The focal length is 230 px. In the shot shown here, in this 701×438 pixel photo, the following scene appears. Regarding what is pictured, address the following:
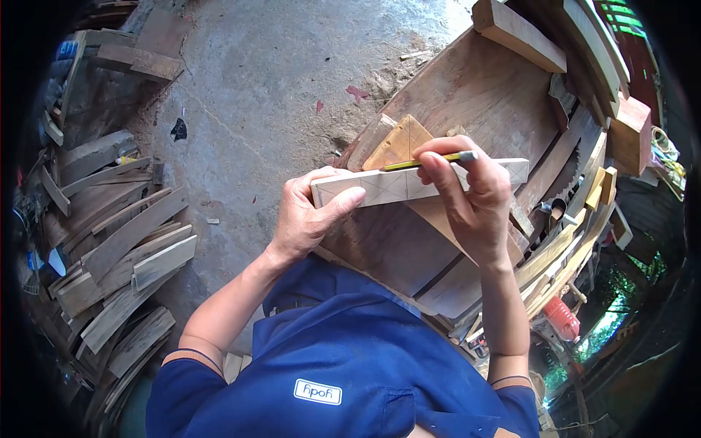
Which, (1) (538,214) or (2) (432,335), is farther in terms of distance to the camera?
(1) (538,214)

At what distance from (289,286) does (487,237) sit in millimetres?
284

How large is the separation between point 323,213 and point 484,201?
149mm

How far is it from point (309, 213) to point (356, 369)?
15.6 cm

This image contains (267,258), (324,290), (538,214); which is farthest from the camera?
(538,214)

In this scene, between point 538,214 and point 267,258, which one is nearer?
point 267,258

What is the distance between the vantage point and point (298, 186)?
232 millimetres

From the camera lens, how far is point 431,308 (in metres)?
0.46

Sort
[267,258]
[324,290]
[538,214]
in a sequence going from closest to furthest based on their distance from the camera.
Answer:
[267,258], [324,290], [538,214]

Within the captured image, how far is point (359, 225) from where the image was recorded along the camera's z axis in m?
0.34

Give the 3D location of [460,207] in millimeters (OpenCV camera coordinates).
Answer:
(82, -11, 165)

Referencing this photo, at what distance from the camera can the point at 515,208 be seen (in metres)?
0.34

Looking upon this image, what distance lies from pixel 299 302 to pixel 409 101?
12.69 inches

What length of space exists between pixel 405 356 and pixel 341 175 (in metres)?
0.20

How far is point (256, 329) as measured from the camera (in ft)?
0.93

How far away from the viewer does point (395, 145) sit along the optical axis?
0.23 meters

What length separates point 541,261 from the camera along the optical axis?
21.91 inches

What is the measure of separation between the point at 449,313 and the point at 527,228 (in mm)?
270

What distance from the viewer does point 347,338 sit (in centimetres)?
18.0

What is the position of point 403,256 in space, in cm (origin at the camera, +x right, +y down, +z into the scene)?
(7.9, 6.1, 37.6)

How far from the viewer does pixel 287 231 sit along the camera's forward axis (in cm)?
22.9

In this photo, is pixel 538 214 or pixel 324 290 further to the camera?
pixel 538 214

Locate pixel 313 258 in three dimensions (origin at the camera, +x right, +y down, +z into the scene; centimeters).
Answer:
(-7.1, 6.1, 35.7)
